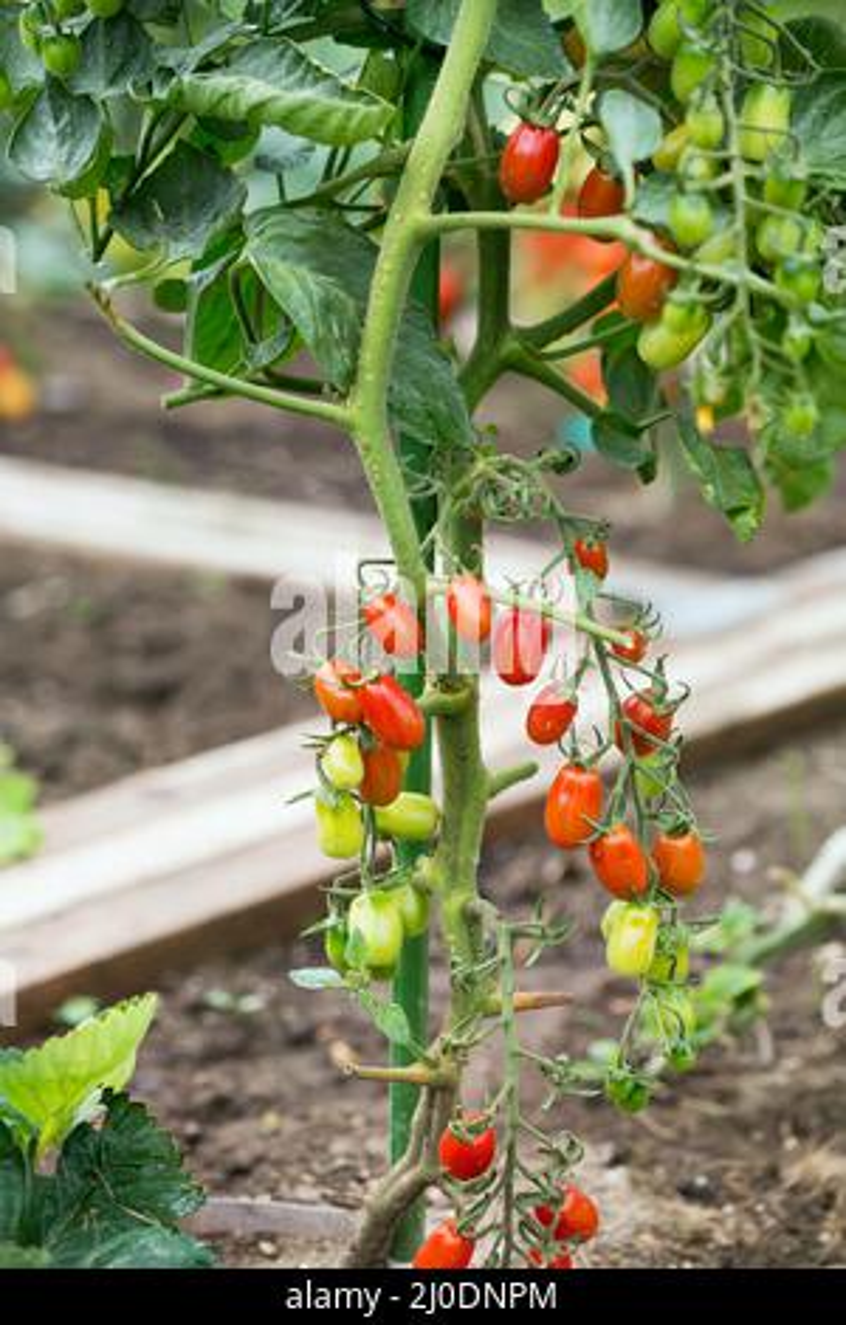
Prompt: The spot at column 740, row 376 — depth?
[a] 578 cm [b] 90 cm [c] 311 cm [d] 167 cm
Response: d

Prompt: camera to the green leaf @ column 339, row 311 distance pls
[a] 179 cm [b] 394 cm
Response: a

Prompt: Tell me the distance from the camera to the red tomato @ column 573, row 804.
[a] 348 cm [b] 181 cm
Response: b

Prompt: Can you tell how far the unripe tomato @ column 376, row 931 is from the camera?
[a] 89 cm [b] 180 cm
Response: b

